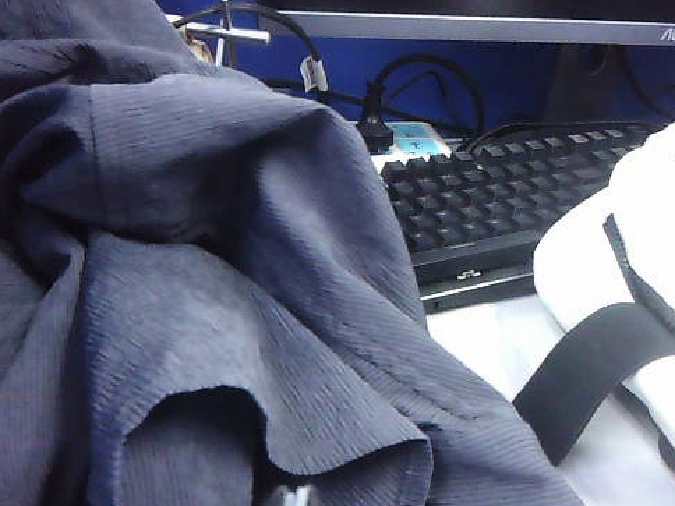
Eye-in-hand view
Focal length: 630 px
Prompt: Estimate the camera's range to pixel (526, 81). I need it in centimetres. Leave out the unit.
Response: 58.3

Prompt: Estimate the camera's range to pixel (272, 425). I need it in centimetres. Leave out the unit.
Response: 18.4

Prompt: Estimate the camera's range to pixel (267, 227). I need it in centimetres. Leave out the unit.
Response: 22.5

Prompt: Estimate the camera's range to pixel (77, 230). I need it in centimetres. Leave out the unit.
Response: 21.9

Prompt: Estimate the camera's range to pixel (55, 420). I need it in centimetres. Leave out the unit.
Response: 18.8

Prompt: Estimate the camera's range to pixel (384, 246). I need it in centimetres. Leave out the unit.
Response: 22.4

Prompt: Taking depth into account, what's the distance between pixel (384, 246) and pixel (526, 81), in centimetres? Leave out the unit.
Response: 42.2

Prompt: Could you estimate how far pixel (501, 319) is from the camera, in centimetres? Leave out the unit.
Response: 37.4

